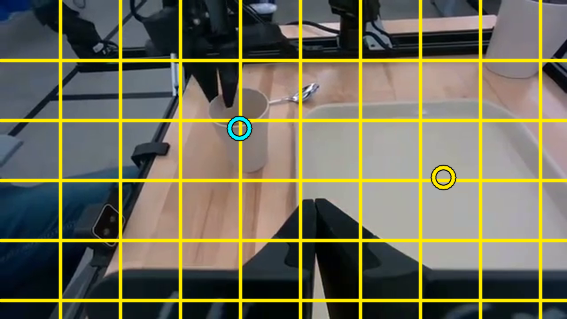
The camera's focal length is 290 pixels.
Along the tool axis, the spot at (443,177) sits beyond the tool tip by 27 centimetres.
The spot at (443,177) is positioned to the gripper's right.
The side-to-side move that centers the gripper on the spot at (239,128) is 7 centimetres to the left.
